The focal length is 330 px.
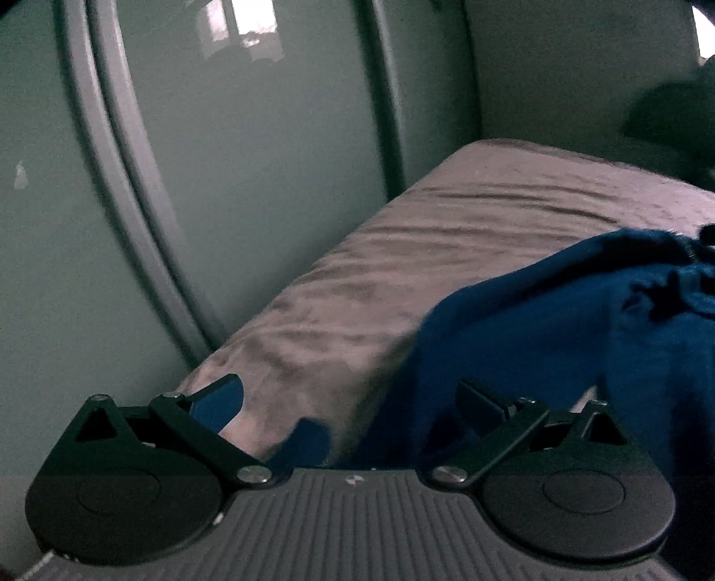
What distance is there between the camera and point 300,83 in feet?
2.061

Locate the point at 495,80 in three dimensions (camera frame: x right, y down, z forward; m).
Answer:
(0.687, -1.083, 1.260)

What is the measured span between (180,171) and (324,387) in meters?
0.482

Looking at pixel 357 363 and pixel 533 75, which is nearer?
pixel 357 363

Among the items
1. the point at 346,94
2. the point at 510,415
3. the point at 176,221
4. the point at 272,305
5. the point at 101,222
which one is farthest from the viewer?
the point at 346,94

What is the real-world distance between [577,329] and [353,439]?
0.620 feet

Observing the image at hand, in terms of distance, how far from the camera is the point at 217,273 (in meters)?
0.614

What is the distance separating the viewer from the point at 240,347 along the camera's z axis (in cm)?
27.8

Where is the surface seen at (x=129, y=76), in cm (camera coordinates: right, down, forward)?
(-36.3, -36.3, 35.0)

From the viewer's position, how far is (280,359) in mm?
256

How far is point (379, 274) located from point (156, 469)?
0.930 ft

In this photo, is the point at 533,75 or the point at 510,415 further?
the point at 533,75

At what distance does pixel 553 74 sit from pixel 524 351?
5.293 feet

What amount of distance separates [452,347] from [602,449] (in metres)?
0.171

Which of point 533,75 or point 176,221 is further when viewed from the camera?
point 533,75

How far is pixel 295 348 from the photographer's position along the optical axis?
0.262 metres

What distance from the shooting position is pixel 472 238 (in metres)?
0.353

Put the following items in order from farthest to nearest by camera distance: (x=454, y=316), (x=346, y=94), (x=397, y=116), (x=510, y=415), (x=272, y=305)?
1. (x=397, y=116)
2. (x=346, y=94)
3. (x=272, y=305)
4. (x=454, y=316)
5. (x=510, y=415)

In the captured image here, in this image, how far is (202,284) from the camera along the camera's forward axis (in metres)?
0.587

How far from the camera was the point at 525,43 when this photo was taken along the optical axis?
105.9cm

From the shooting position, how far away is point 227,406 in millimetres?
118

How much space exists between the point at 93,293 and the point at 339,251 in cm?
39.7

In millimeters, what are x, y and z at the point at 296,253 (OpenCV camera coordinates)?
(-139, -113, 772)
